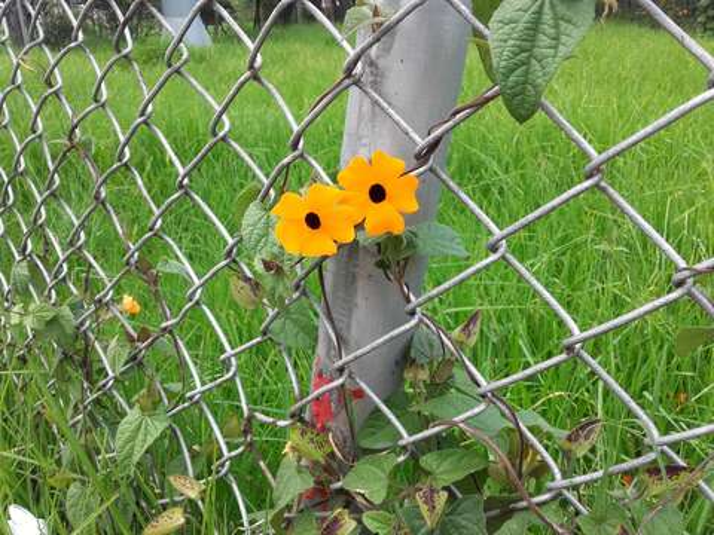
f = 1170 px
Is the green leaf at (460, 407) out past 1500 millimetres from the camera? Return a boolean.
Answer:
False
What's the depth of the orange flower at (314, 222) in this frame? Use a full sentence.
Answer:
The distance between the lens and the orange flower at (314, 222) is 575 millimetres.
Depth to the spot at (375, 198), please. Use a full sentence.
Answer:
The range from the camera to the spot at (375, 198) is 563 millimetres.
